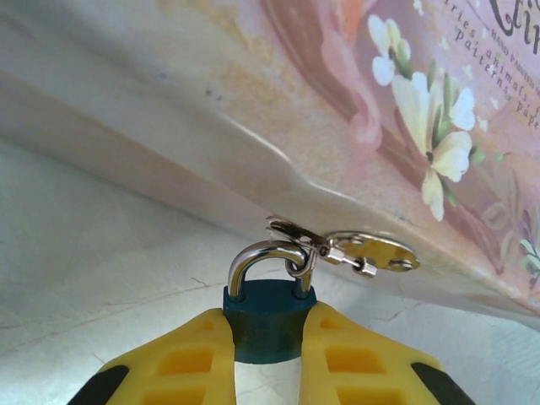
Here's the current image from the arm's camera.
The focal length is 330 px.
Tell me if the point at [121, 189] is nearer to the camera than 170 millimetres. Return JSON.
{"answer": true}
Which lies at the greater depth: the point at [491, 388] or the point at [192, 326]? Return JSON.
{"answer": "point at [491, 388]"}
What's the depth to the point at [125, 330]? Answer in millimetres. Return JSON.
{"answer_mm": 119}
